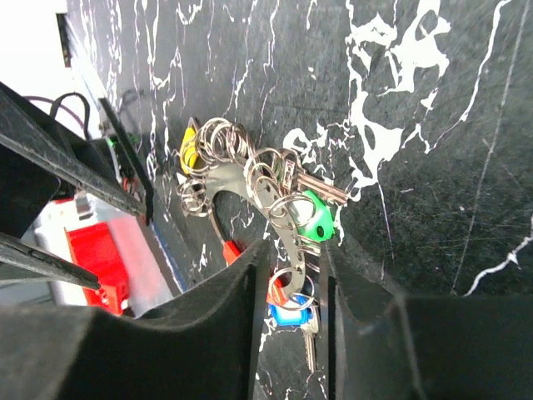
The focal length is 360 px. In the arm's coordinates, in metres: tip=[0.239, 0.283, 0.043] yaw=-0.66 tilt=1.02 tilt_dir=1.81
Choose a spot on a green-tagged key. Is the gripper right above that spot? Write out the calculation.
Green-tagged key: at (319, 229)
Spot straight below the gripper: (341, 230)
Offset right in the image ≈ -0.013 m
Offset up in the image ≈ -0.003 m
Image right, in the arm's axes = (cos(yaw), sin(yaw)) = (cos(-0.66), sin(-0.66)) = (0.790, -0.613)
Image up, in the arm's axes = (-sin(yaw), cos(yaw)) = (0.613, 0.790)
Move = offset right · image right + offset up · image up = -0.013 · (0.790, -0.613) + (-0.003) · (0.613, 0.790) = (-0.012, 0.006) m
Target = tip + move = (0.239, 0.283) + (-0.012, 0.006) = (0.227, 0.289) m
Length of the move = √((-0.012)² + 0.006²) = 0.013 m
Lined up (within 0.02 m)? 0.013 < 0.02, so yes
